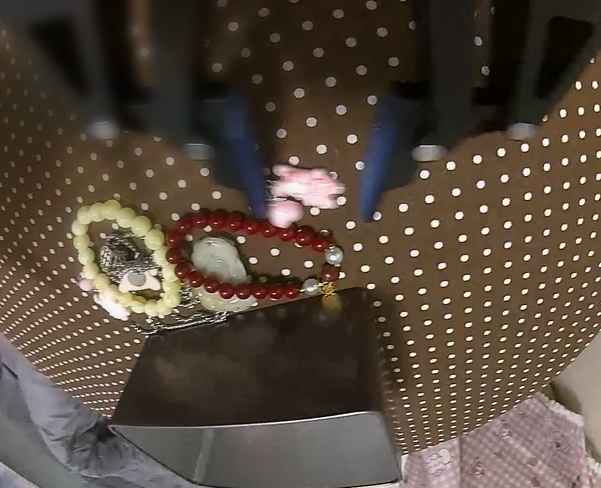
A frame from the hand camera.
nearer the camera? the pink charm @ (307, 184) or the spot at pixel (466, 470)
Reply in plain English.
It's the pink charm @ (307, 184).

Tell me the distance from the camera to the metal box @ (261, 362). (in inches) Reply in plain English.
5.2 inches.

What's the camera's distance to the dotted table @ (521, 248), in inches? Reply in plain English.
It's about 5.1 inches away.

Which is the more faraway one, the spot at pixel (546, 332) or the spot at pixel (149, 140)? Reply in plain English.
The spot at pixel (546, 332) is more distant.

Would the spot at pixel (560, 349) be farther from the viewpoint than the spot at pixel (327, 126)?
yes

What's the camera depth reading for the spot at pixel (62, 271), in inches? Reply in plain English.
About 6.4 inches from the camera.

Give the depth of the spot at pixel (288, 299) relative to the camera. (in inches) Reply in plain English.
The depth is 6.3 inches.

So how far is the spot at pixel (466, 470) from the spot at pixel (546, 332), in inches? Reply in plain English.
Around 29.1 inches, point to point.

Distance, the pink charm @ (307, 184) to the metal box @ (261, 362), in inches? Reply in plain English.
roughly 3.0 inches

